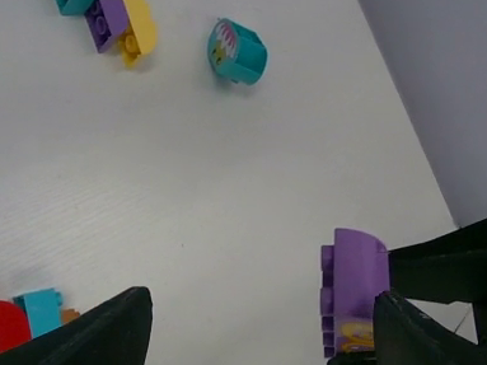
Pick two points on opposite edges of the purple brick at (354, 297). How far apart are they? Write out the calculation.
True size ≈ 4.2 cm
Edge pixels: (354, 230), (354, 350)
Size in the image = 350 − 230 = 120 px
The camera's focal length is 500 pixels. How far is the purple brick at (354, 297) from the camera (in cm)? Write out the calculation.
Depth = focal length × true size ÷ size in the image = 500 × 4.2 ÷ 120 = 17.5 cm
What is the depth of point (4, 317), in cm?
29.8
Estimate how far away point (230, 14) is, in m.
0.485
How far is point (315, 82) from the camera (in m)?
0.549
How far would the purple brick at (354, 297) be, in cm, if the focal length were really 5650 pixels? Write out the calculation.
Depth = focal length × true size ÷ size in the image = 5650 × 4.2 ÷ 120 = 197.8 cm
